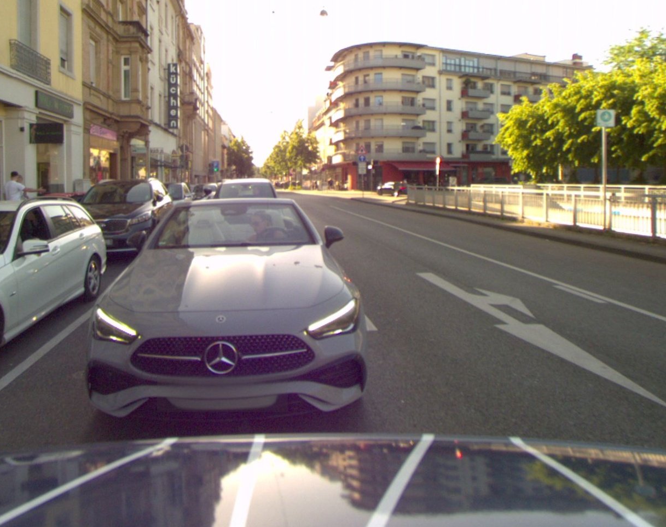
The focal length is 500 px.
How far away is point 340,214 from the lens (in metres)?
23.1

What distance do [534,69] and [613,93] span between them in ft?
162

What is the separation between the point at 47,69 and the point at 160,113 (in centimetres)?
1843

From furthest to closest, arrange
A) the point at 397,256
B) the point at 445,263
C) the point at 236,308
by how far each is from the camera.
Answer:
the point at 397,256, the point at 445,263, the point at 236,308

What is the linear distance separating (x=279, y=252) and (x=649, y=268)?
8.63 metres

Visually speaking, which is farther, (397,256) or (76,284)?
(397,256)

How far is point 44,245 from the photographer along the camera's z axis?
608 centimetres

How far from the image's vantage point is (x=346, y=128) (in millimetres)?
67911

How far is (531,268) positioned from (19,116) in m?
13.4

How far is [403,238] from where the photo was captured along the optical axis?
14.2 meters

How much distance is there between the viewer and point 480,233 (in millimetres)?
16170

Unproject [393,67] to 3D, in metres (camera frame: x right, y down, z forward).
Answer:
(7.12, -23.85, 59.72)

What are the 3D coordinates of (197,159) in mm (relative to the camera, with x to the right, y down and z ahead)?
(-15411, -11507, 53339)

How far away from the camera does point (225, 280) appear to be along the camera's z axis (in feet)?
12.1

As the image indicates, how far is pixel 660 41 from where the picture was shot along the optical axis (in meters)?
44.6

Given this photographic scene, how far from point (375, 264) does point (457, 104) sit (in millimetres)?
61699

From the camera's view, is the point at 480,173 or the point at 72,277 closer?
the point at 72,277

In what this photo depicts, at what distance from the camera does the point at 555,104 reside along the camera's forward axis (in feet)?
103

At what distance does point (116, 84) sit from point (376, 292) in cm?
1954

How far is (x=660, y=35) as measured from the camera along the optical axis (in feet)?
146

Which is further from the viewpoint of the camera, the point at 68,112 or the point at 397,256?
the point at 68,112

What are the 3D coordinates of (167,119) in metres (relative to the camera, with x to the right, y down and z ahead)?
(-12.27, -10.50, 34.19)

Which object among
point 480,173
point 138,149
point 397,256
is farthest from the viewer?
point 480,173
